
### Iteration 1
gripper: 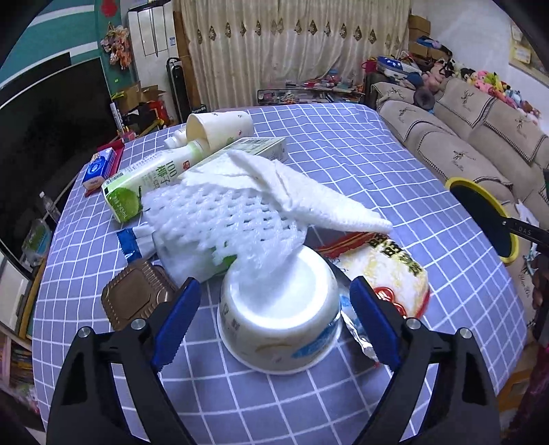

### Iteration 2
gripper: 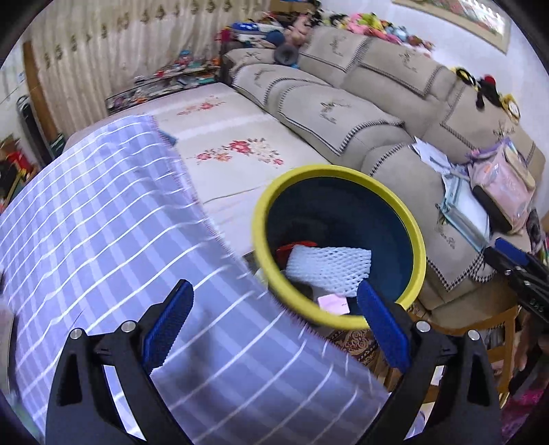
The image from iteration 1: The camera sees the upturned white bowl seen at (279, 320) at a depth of 95 mm.
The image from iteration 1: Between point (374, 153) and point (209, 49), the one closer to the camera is point (374, 153).
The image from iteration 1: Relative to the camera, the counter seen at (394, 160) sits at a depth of 281 mm.
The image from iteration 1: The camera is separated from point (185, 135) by 280 mm.
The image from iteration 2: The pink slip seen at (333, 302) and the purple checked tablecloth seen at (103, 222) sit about 335 mm from each other.
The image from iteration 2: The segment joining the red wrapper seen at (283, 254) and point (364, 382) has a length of 267 mm.
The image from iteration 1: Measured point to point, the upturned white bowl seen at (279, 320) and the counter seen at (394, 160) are 304 mm apart.
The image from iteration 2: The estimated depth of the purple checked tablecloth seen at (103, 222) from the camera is 159 mm.
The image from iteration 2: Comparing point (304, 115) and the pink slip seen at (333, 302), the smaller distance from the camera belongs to the pink slip seen at (333, 302).
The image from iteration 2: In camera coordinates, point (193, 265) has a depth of 150 mm.
